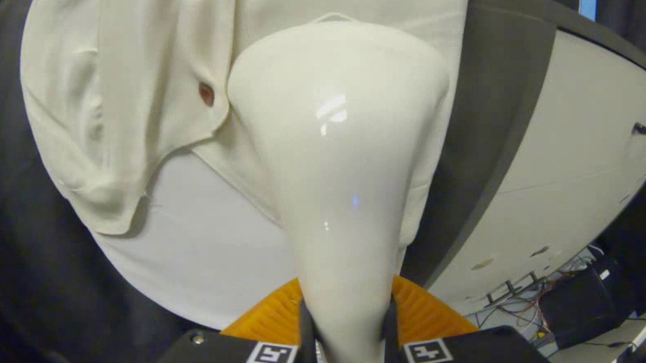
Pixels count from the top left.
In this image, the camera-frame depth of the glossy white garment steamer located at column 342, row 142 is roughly 102 millimetres.
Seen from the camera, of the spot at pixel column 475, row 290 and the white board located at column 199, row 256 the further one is the spot at pixel column 475, row 290.
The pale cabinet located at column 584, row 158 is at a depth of 165 millimetres.
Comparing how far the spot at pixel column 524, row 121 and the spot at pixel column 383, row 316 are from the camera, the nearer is the spot at pixel column 383, row 316.
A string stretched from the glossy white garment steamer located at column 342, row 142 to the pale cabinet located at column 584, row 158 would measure 250 millimetres.
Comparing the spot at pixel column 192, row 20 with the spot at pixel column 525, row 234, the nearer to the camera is the spot at pixel column 192, row 20.
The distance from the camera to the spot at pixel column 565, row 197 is 212 millimetres.
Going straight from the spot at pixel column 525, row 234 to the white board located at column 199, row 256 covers 374 millimetres.
